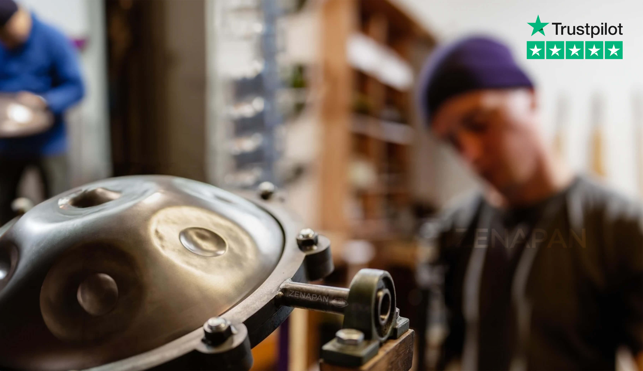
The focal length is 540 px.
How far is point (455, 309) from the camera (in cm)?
150.3
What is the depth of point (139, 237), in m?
0.523
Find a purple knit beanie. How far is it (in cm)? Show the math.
Pixel: (466, 72)
Edges: (418, 87), (512, 58)
Size in the image = sqrt((512 - 418)^2 + (87 - 58)^2) = 98 px
Real size ≈ 22.6 cm
Distance from the camera = focal length * real size / size in the image = 540 * 22.6 / 98 = 124.5 cm
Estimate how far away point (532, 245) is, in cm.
127.1
